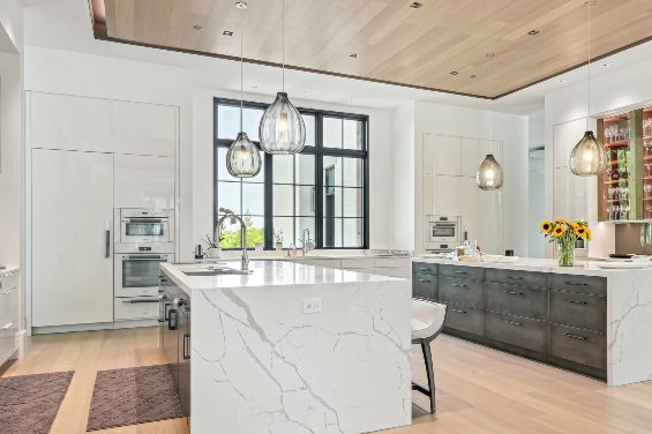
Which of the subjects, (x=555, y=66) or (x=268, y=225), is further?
(x=268, y=225)

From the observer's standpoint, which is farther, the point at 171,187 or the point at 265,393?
the point at 171,187

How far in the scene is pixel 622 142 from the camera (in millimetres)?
6529

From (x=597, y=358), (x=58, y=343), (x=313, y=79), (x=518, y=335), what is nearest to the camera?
(x=597, y=358)

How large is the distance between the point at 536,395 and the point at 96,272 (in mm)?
4594

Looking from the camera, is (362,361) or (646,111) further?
(646,111)

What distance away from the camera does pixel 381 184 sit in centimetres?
835

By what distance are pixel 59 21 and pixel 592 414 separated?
5.36 m

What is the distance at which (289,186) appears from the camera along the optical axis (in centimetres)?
778

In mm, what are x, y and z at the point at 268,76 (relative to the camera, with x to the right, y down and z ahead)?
(-686, -1702, 6704)

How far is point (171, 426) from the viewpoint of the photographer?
3055mm

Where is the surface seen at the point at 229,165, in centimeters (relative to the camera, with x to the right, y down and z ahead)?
(-83, -44, 477)

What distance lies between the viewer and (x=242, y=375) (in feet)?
8.55

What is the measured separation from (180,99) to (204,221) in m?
1.59

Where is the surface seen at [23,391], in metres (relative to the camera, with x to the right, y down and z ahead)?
(-2.02, 1.18, 3.78)

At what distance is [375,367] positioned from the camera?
2876 millimetres

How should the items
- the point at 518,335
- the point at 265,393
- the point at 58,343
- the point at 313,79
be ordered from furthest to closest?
the point at 313,79 > the point at 58,343 > the point at 518,335 > the point at 265,393

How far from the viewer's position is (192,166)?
21.7ft

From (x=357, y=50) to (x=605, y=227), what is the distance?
12.7 feet

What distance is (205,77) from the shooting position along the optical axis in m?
6.77

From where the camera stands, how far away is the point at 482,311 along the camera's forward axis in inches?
197

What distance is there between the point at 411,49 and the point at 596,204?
10.4ft

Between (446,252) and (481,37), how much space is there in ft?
11.1
